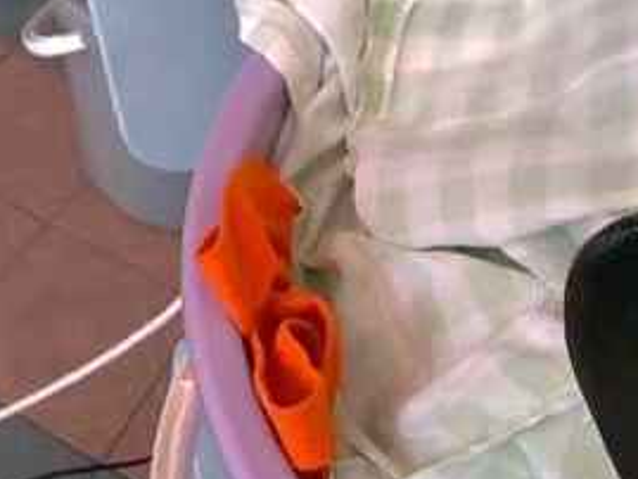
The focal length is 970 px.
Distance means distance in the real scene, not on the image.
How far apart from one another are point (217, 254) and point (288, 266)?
0.048m

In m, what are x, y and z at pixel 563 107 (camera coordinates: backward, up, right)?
(-0.287, 0.038, 0.070)

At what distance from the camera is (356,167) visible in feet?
1.020

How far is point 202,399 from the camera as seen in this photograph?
25.6 centimetres

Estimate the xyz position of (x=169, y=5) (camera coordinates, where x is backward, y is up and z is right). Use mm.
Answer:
(-380, 94, -60)

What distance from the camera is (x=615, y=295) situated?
0.097 m

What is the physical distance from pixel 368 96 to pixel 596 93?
78mm

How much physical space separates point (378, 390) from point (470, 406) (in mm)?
34

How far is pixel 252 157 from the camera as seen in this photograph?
0.998ft

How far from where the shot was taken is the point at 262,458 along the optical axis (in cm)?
24.4

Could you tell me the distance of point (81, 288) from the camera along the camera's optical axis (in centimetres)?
92.9

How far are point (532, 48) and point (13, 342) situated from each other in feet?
2.288

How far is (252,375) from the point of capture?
25.8 cm

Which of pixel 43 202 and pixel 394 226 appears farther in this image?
pixel 43 202

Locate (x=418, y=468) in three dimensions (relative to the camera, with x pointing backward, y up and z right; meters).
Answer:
(-0.253, -0.059, 0.025)

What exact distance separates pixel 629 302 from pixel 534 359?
0.509 ft

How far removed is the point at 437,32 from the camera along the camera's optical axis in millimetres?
339

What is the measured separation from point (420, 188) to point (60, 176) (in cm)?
76.0

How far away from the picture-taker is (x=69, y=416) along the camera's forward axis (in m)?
0.862
